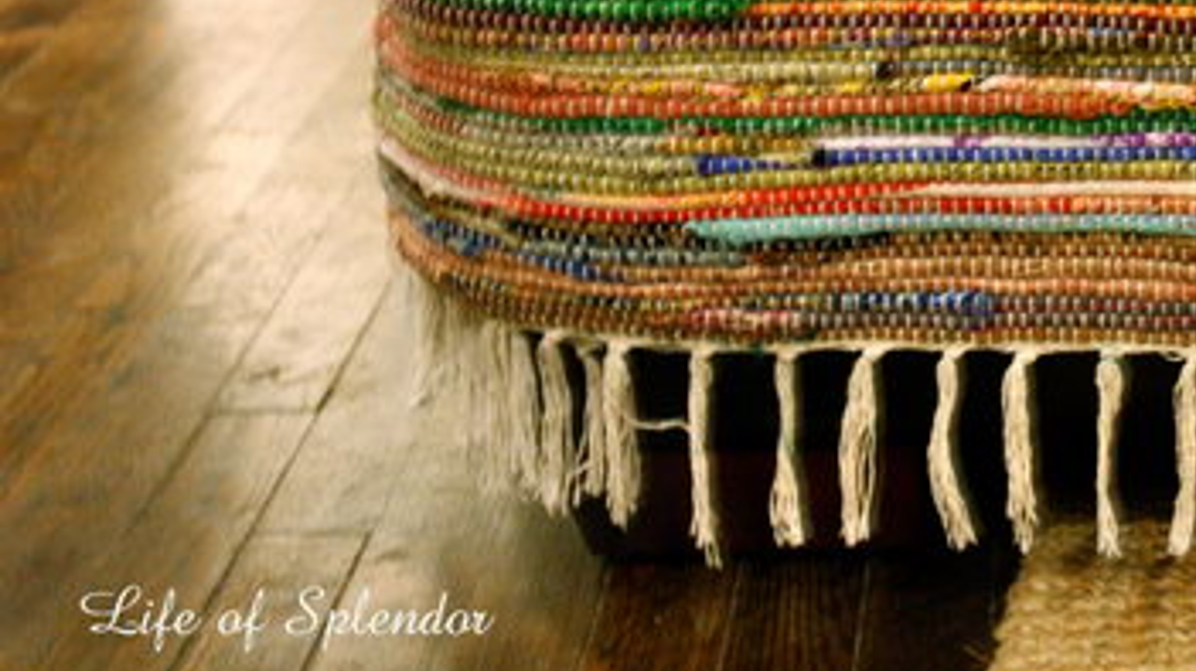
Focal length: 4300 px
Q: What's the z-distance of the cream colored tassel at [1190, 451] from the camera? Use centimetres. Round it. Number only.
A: 176
